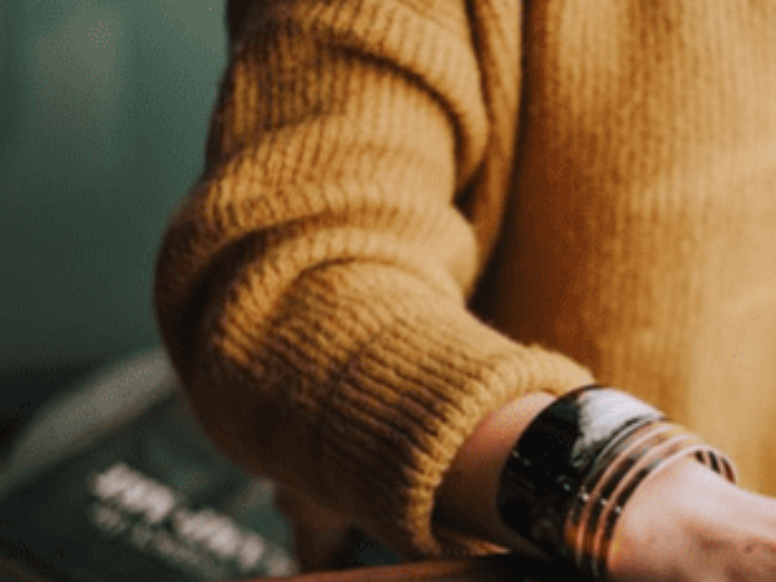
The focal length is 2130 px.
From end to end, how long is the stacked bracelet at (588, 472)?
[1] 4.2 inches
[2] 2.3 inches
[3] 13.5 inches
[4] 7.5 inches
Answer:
2
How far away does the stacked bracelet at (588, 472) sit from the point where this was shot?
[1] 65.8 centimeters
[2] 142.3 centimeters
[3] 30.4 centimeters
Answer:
1
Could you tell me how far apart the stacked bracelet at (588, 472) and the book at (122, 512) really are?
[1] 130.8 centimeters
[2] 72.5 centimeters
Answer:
2
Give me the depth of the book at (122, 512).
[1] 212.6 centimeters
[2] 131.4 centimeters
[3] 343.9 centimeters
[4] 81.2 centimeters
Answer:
2
